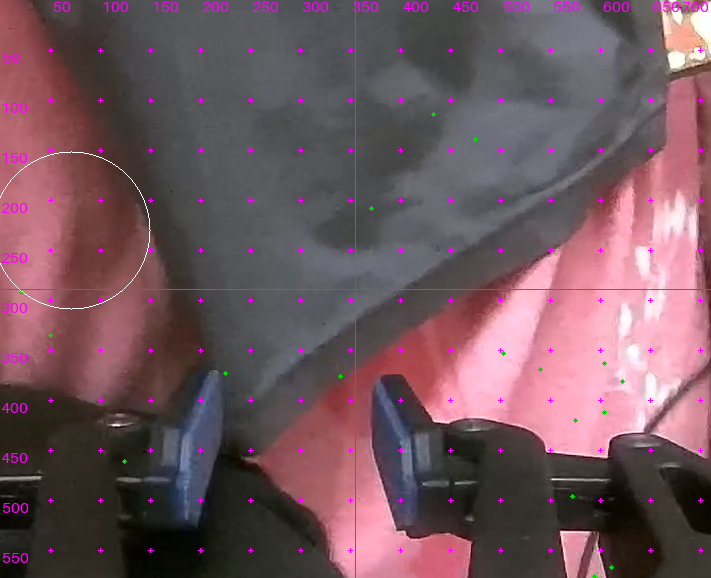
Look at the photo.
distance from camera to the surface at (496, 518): 82 mm.
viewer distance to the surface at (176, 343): 197 mm.
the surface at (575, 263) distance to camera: 307 mm.
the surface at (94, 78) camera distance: 151 mm.
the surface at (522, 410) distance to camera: 307 mm.
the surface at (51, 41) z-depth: 150 mm.
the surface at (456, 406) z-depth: 278 mm.
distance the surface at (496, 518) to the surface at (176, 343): 131 mm.
